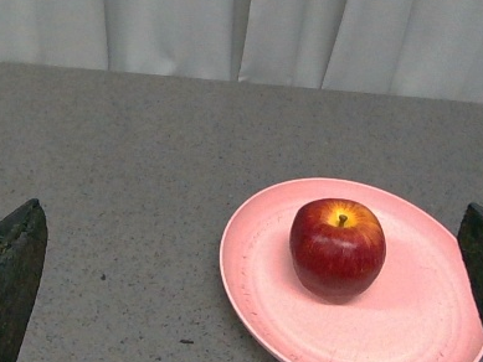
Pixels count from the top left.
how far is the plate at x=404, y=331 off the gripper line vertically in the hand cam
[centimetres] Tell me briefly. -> 27.7 cm down.
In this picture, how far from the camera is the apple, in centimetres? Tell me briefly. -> It's 38.3 cm away.
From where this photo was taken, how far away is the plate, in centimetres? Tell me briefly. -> It's about 40.0 cm away.
